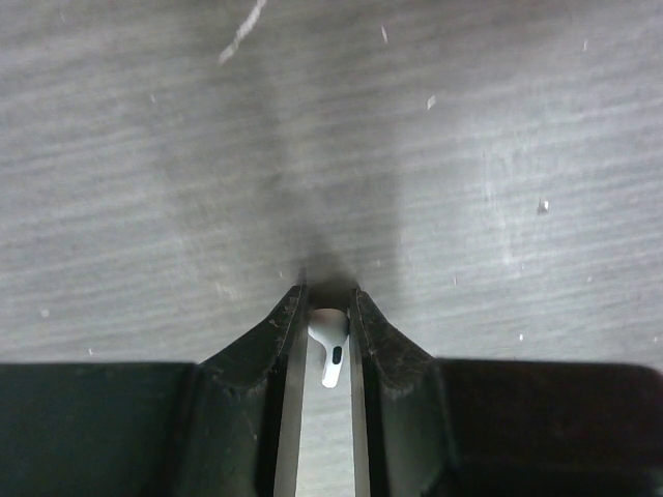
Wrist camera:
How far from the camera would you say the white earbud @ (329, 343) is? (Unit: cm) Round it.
15 centimetres from the camera.
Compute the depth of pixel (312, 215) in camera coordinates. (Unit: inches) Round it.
6 inches.
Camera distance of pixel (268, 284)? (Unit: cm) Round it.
Somewhere near 15 centimetres.
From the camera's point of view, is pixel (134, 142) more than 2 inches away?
Yes
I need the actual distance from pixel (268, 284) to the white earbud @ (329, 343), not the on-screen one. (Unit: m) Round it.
roughly 0.03 metres
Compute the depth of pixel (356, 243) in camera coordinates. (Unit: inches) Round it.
Close to 6 inches.
